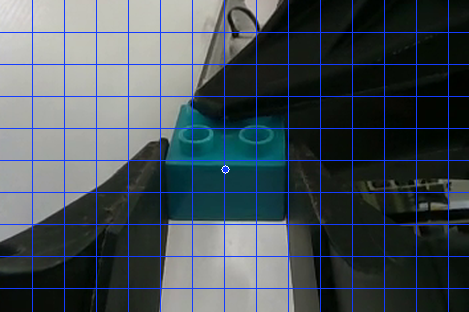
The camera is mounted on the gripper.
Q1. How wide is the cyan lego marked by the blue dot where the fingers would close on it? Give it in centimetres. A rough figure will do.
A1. approximately 3 centimetres

